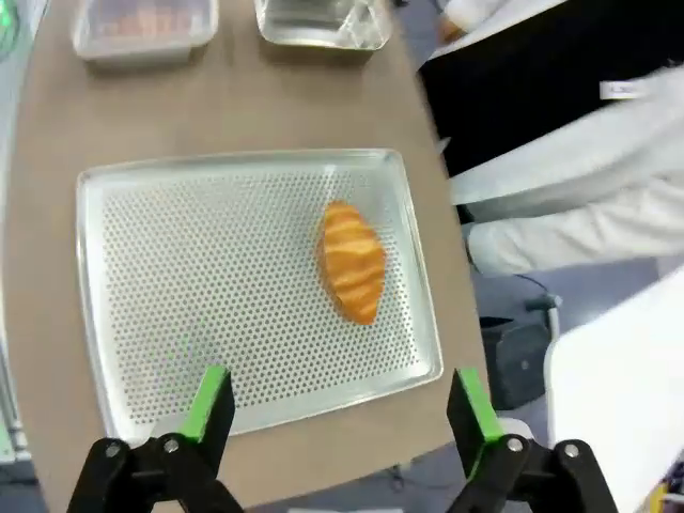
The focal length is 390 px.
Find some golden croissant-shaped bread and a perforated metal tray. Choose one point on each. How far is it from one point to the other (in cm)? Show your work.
Golden croissant-shaped bread: at (352, 262), depth ≈ 41.8 cm
Perforated metal tray: at (161, 268), depth ≈ 38.7 cm
Offset in the image plane ≈ 20.5 cm
Depth offset = 41.8 - 38.7 = 3.1 cm
Straight-line distance = √(offset in the image plane² + depth offset²) = √(20.5² + 3.1²) = 20.7 cm
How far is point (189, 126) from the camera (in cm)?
42.6
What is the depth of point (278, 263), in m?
0.435
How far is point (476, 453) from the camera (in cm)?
9.8
